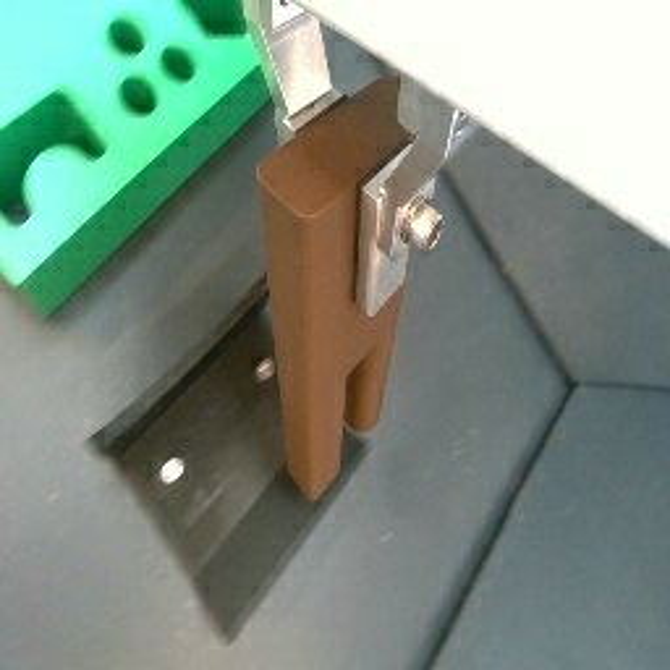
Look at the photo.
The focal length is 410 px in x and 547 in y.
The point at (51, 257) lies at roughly 21.5cm from the camera.
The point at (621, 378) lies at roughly 36.8cm from the camera.
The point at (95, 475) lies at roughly 24.2cm from the camera.
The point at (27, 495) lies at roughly 22.9cm from the camera.
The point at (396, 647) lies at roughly 28.4cm from the camera.
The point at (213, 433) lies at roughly 26.4cm from the camera.
